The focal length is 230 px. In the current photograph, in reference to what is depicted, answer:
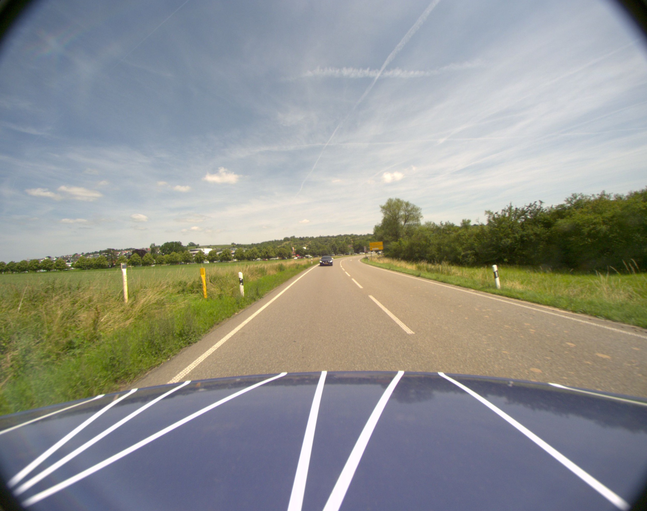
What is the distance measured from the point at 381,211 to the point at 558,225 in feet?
145

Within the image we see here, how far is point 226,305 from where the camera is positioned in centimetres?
719

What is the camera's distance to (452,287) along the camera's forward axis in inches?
402

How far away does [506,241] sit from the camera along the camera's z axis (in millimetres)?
23265

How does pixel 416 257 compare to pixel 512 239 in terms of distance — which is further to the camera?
pixel 416 257

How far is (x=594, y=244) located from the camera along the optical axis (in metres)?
15.9

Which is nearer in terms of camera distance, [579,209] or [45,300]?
[45,300]

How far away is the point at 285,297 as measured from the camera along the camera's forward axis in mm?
9321

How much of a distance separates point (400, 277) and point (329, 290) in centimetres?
628

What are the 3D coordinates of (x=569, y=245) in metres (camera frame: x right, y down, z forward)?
(19.68, -0.97, 18.23)

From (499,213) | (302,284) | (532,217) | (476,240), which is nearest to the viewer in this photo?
(302,284)

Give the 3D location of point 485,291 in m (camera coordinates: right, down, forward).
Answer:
(5.96, 1.24, 8.41)

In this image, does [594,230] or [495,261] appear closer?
[594,230]

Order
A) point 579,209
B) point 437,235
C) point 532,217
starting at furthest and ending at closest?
point 437,235, point 532,217, point 579,209

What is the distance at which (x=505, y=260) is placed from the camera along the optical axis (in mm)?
23013

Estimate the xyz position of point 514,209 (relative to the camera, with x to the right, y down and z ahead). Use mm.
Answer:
(21038, -5324, 25183)

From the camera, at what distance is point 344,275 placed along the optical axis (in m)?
18.1

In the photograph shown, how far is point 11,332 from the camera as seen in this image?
438cm

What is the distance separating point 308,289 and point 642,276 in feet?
69.8

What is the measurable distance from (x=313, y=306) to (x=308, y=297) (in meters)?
1.61

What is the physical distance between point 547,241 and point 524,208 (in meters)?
4.74

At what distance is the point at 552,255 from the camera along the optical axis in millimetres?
20206

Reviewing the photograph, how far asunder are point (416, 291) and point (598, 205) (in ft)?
63.0
